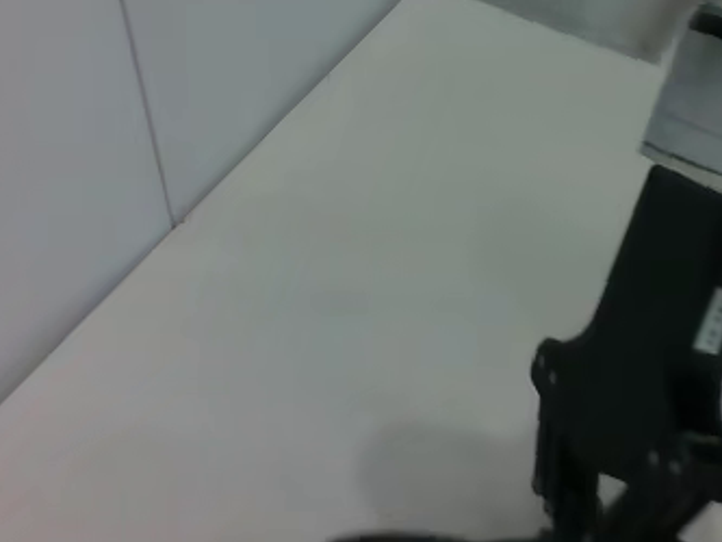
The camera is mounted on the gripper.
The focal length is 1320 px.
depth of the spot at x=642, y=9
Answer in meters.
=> roughly 0.350 m
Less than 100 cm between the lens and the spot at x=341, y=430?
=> yes
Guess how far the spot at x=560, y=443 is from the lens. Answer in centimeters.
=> roughly 43.7 cm
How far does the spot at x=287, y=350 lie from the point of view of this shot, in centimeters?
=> roughly 61.9 cm
